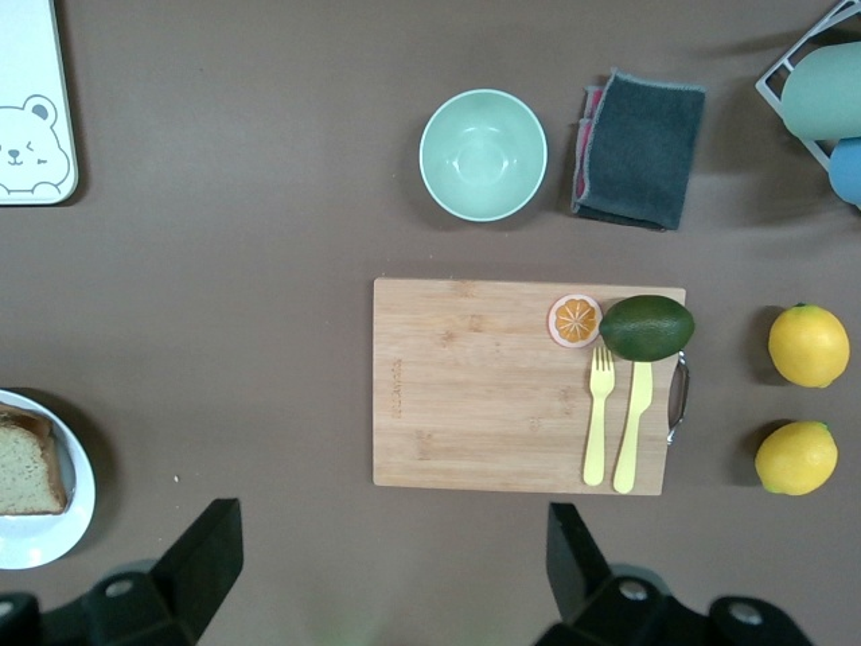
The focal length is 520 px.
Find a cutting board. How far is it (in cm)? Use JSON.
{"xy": [511, 392], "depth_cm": 56.8}
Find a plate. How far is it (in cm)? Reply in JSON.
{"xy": [41, 526], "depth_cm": 61.7}
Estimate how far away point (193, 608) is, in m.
0.119
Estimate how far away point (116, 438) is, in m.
0.612
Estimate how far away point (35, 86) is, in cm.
53.7
